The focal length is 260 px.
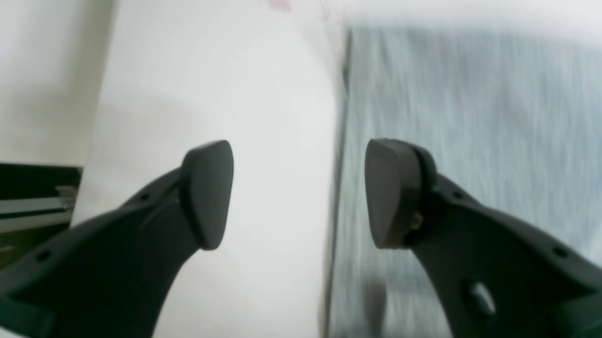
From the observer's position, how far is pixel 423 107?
206 mm

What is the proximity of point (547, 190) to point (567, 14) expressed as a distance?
0.453 ft

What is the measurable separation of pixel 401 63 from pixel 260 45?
0.128 m

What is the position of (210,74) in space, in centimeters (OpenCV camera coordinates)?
(-9.0, -9.1, 24.0)

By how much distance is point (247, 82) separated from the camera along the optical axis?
0.236 m

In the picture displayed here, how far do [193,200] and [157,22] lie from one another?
0.258 meters

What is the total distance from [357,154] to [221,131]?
12.3 cm

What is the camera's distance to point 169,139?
0.773 ft

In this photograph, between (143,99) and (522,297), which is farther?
(143,99)

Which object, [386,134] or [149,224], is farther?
[386,134]

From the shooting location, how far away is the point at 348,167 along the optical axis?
21.2cm

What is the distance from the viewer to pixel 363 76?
21.7cm

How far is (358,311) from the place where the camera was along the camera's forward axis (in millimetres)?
201

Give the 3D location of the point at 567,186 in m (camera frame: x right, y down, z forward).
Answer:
(0.194, 0.011, 0.187)

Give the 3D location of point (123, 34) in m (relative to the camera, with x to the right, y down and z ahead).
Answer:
(-0.182, -0.138, 0.253)

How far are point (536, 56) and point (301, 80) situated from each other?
18.6cm

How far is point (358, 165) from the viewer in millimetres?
211

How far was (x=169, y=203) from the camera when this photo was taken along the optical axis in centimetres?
7.5

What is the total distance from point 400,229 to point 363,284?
14.2 cm

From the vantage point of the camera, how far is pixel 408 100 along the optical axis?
20.9 centimetres

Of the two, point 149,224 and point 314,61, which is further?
point 314,61
